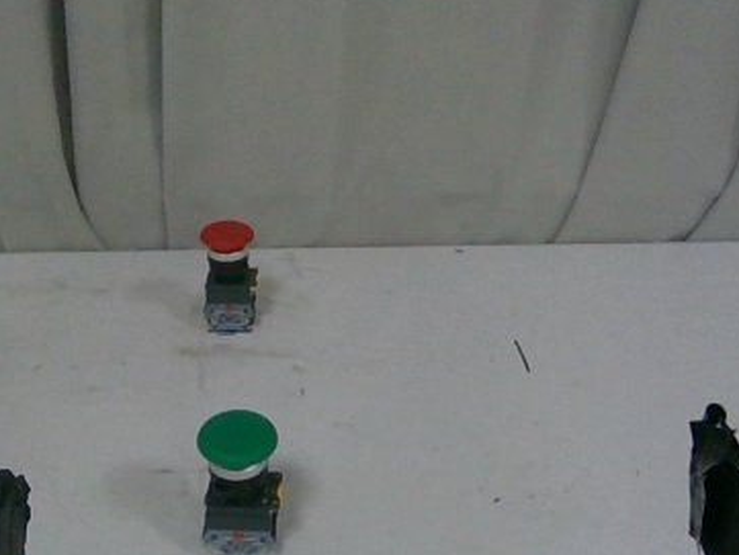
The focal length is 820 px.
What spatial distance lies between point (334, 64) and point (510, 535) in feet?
1.140

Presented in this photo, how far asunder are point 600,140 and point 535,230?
0.306 ft

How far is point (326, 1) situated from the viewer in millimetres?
574

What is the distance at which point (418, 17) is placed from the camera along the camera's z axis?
592 millimetres

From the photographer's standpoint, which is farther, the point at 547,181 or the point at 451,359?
the point at 547,181

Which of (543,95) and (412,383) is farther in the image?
(543,95)

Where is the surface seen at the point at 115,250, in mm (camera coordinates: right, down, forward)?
(-218, -23, 679)

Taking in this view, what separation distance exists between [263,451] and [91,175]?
1.137 feet

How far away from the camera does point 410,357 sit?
0.574 m

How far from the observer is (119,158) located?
620mm

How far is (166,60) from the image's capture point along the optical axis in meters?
0.574

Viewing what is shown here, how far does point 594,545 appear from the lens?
0.441 meters

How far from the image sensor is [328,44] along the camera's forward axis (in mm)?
591

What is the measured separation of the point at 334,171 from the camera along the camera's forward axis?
653 mm

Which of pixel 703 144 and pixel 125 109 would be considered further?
pixel 703 144

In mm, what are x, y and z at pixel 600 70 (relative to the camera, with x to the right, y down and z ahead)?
(170, -154, 637)

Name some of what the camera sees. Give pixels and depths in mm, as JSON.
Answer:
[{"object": "red button", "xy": [226, 277], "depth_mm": 563}, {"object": "green button", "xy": [238, 484], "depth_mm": 377}]

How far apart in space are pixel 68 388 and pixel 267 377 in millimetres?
133
